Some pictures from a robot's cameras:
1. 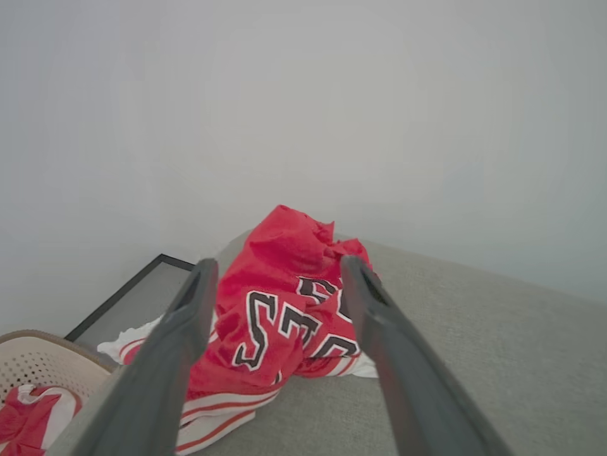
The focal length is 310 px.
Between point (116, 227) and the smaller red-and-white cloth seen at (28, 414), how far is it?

40.3 cm

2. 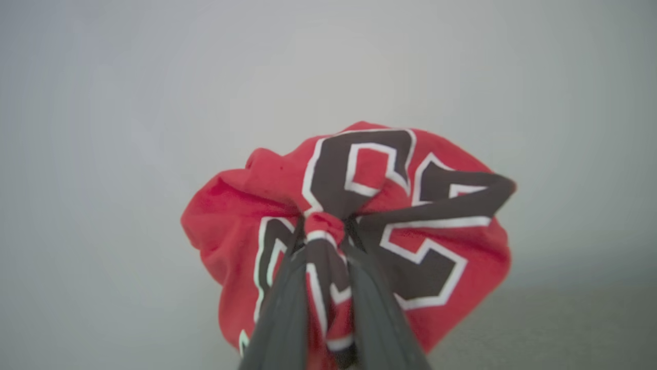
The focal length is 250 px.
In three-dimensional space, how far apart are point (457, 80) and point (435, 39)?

7.2 cm

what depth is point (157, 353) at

57.2 cm

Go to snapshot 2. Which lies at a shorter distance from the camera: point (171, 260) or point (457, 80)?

point (457, 80)

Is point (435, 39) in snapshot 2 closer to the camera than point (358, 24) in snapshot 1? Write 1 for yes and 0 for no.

1

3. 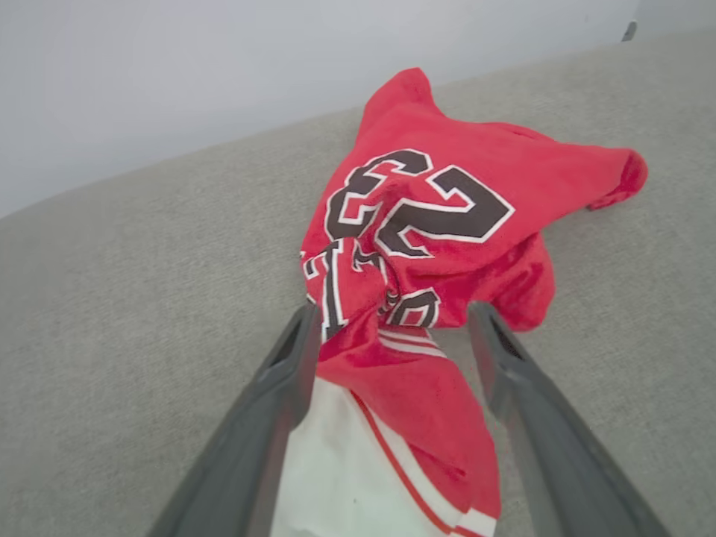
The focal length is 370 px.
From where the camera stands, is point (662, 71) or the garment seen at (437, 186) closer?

the garment seen at (437, 186)

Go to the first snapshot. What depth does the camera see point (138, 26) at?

54.3 cm

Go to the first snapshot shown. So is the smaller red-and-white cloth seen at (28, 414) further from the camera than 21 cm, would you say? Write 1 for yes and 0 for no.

1

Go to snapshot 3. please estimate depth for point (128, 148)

48.7 cm

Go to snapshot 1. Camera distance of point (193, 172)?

70.0 cm

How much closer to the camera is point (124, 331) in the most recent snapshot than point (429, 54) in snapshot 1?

17.2 cm

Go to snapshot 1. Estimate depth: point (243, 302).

23.6 cm

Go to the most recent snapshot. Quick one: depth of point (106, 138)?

46.6 cm

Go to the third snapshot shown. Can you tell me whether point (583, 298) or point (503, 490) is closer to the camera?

point (503, 490)

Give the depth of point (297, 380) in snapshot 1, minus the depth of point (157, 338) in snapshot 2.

-29.4 cm

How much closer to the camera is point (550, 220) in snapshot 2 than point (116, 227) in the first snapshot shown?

24.9 cm

